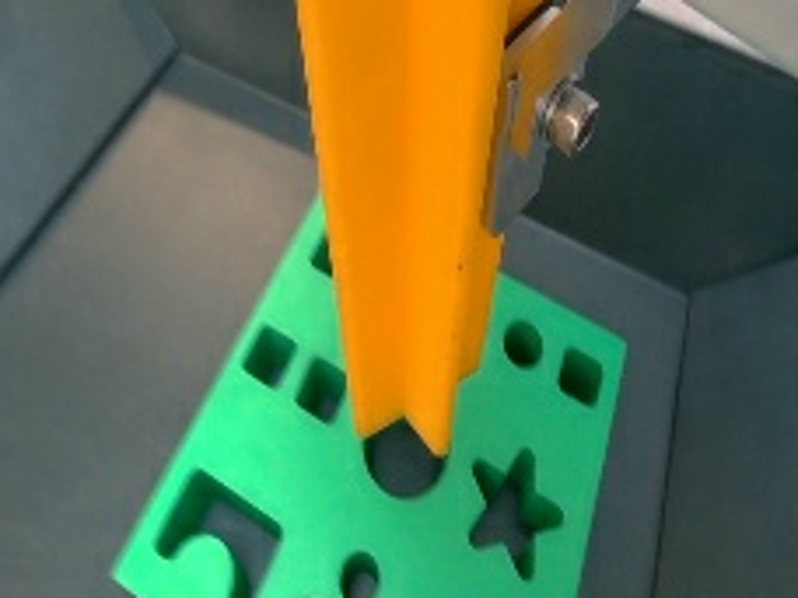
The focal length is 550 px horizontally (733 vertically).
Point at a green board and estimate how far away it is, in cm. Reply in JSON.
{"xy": [260, 501], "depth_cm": 30.8}
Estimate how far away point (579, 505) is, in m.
0.317
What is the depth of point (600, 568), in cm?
35.0
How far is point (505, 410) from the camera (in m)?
0.340
